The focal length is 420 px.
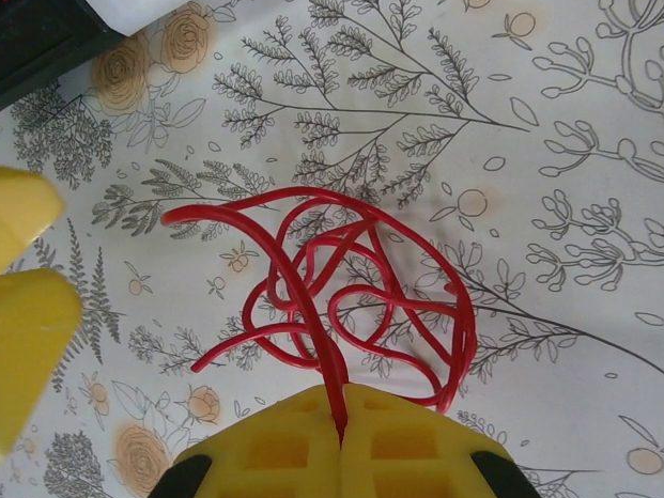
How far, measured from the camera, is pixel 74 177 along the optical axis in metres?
0.21

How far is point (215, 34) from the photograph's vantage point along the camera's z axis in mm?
171

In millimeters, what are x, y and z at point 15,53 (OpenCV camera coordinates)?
(-129, -79, 168)

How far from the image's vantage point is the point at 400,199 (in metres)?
0.14

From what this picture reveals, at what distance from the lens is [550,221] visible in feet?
0.41

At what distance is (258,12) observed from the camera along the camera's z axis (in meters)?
0.16

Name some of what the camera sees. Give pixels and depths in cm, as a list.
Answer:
- table (587, 119): 11.8 cm

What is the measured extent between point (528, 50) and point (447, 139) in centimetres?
3.4

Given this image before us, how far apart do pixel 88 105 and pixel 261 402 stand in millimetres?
167

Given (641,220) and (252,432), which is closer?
(252,432)

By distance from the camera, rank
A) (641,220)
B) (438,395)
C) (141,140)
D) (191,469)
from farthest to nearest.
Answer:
1. (141,140)
2. (438,395)
3. (641,220)
4. (191,469)

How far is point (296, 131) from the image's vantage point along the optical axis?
0.520 ft

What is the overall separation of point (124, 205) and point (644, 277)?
20.9cm

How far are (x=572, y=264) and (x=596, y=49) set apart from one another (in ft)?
0.20

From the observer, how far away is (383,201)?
0.15 meters

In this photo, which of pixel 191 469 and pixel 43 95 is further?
pixel 43 95

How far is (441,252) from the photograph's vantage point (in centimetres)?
13.9

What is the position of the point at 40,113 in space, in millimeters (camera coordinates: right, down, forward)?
(-158, -73, 224)
